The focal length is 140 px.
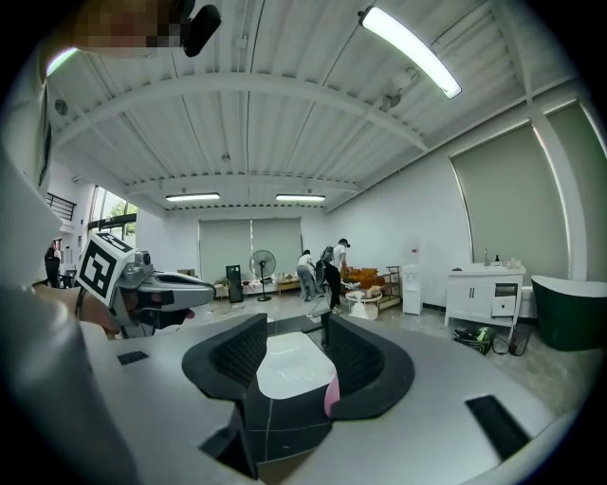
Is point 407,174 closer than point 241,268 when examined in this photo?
Yes

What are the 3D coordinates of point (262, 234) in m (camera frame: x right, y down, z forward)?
(-1.326, -0.264, 4.506)

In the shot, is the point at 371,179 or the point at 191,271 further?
the point at 191,271

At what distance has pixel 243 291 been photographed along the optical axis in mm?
4072

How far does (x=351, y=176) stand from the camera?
3.06 metres

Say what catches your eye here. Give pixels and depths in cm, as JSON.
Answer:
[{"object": "distant sink", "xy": [284, 365], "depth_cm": 53.2}]

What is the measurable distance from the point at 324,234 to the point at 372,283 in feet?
8.83

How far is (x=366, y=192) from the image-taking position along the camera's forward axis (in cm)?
341.9

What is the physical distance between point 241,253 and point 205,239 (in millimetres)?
1227

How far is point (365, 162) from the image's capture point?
248.8cm

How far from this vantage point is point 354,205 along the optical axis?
388.8 centimetres

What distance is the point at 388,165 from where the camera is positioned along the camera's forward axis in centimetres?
248.8

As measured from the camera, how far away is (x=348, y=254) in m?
4.21

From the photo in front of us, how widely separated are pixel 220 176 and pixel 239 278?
2608 mm

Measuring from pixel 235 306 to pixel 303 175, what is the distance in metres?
3.51

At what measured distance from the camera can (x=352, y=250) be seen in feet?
13.34

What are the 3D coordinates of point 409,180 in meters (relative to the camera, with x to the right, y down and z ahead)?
(2.088, -1.231, 2.321)
